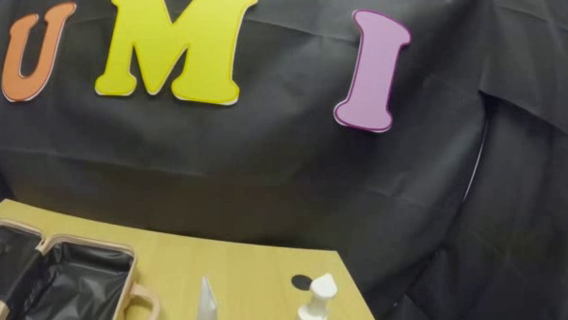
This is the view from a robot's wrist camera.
Work out how far pixel (224,8) is from pixel (400,193). I need it in centimeters. Leave out the unit.

69.9

How far into the scene is pixel (400,193), counting from the camera, in centimeters? Leave out the unit.

82.7

How far do you reckon pixel (77,198) is from pixel (239,20), in centimeters? Leave out the unit.

63.6

Is pixel (239,20) less than 100 cm out from the lens?

yes

Which one is closer up, pixel (452,20) or pixel (224,8)?

pixel (224,8)

Say the depth of pixel (77,198). I need it in centimeters. Leave out the unit.

67.7

Please tell me the depth of pixel (283,130) as seen from the camera. I need it in centimeters. Leave out the unit.

69.3

